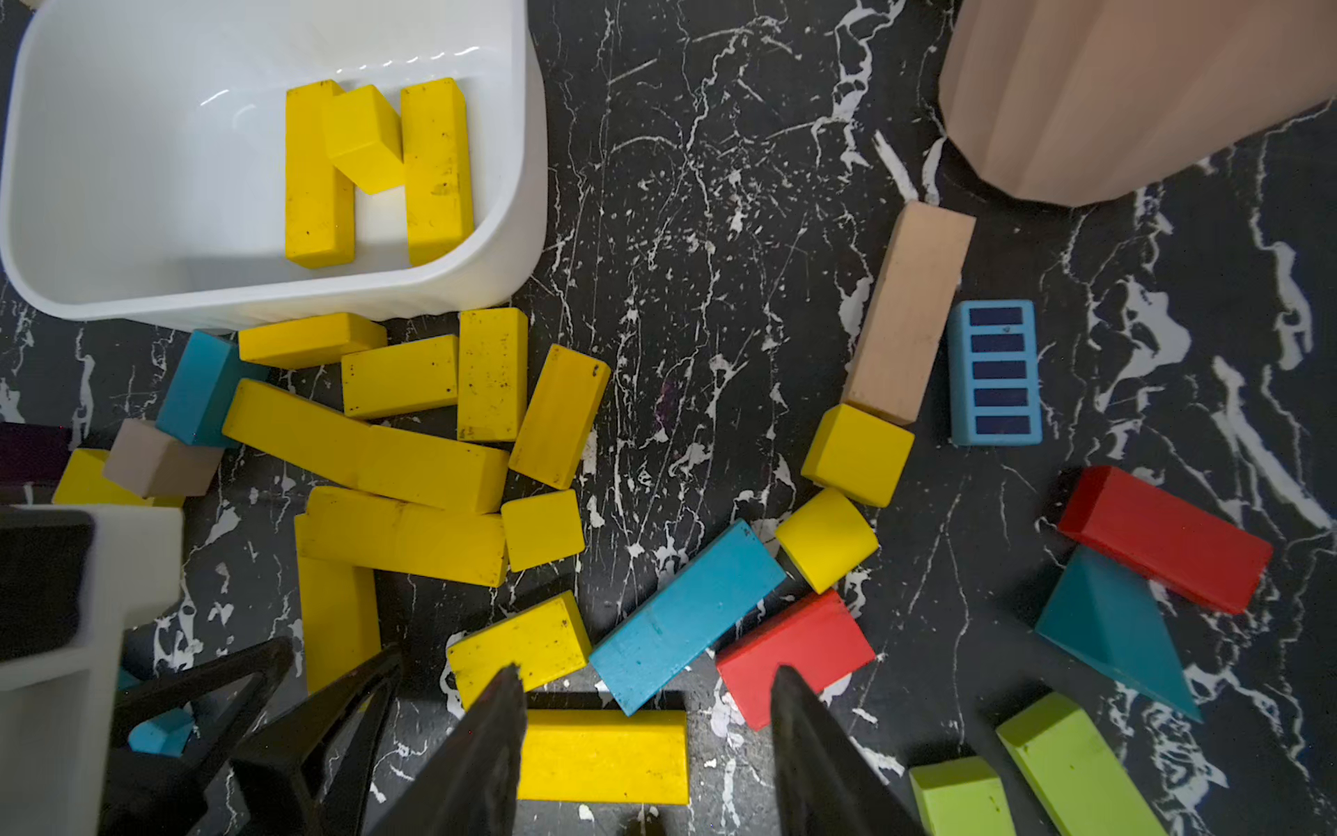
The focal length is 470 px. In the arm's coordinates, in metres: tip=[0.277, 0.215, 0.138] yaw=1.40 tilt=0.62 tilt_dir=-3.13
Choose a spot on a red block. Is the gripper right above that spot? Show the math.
Red block: at (1177, 544)
Where the gripper would land: (685, 587)
Error right in the image ≈ 0.192 m
Error up in the image ≈ 0.020 m
Image right, in the arm's axes = (cos(yaw), sin(yaw)) = (cos(1.40), sin(1.40)) = (0.170, 0.985)
Image up, in the arm's axes = (-sin(yaw), cos(yaw)) = (-0.985, 0.170)
Move = error right · image right + error up · image up = 0.192 · (0.170, 0.985) + 0.020 · (-0.985, 0.170) = (0.013, 0.193) m
New position = tip + move = (0.277, 0.215) + (0.013, 0.193) = (0.290, 0.408) m
Length of the move = √(0.013² + 0.193²) = 0.193 m
Lined up (within 0.02 m)? 0.193 ≥ 0.02, so no
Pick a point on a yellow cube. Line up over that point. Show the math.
Yellow cube: at (829, 538)
Where the gripper would land: (685, 587)
Error right in the image ≈ 0.059 m
Error up in the image ≈ 0.021 m
Image right, in the arm's axes = (cos(yaw), sin(yaw)) = (cos(1.40), sin(1.40)) = (0.170, 0.985)
Image up, in the arm's axes = (-sin(yaw), cos(yaw)) = (-0.985, 0.170)
Move = error right · image right + error up · image up = 0.059 · (0.170, 0.985) + 0.021 · (-0.985, 0.170) = (-0.011, 0.062) m
New position = tip + move = (0.277, 0.215) + (-0.011, 0.062) = (0.266, 0.277) m
Length of the move = √((-0.011)² + 0.062²) = 0.063 m
Lined up before moving (within 0.02 m)? 0.063 ≥ 0.02, so no
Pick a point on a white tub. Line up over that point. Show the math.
White tub: at (141, 178)
Where the gripper would land: (685, 587)
Error right in the image ≈ -0.272 m
Error up in the image ≈ 0.184 m
Image right, in the arm's axes = (cos(yaw), sin(yaw)) = (cos(1.40), sin(1.40)) = (0.170, 0.985)
Image up, in the arm's axes = (-sin(yaw), cos(yaw)) = (-0.985, 0.170)
Move = error right · image right + error up · image up = -0.272 · (0.170, 0.985) + 0.184 · (-0.985, 0.170) = (-0.227, -0.237) m
New position = tip + move = (0.277, 0.215) + (-0.227, -0.237) = (0.050, -0.022) m
Length of the move = √((-0.227)² + (-0.237)²) = 0.328 m
Lined up before moving (within 0.02 m)? 0.328 ≥ 0.02, so no
